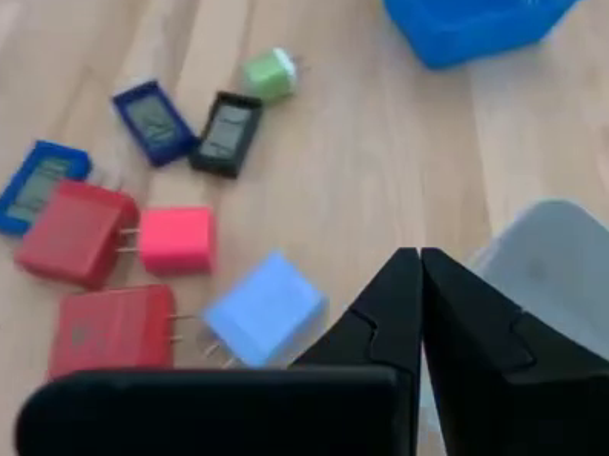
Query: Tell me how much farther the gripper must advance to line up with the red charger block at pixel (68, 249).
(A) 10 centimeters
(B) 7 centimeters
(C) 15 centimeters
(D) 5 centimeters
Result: C
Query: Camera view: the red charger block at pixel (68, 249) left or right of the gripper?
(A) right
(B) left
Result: B
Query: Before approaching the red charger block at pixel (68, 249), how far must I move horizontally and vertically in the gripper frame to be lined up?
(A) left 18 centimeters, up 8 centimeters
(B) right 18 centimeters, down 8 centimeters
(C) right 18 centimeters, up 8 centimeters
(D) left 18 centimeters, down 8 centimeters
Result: D
